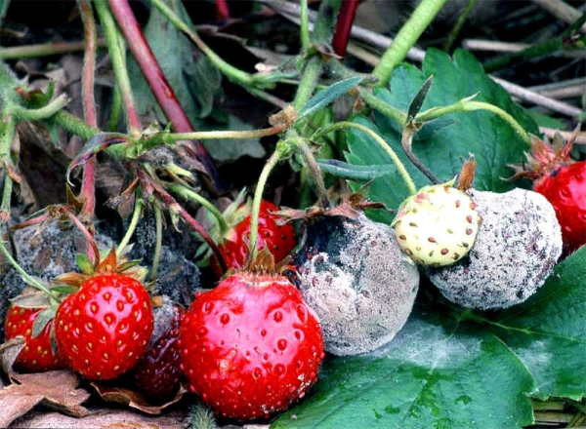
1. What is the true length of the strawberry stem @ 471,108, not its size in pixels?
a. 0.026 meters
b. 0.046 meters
a
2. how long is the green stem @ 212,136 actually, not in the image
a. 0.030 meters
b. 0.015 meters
a
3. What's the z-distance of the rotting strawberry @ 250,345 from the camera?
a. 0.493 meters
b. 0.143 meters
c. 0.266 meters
c
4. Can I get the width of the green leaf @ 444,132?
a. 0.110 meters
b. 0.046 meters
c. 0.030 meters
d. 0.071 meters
b
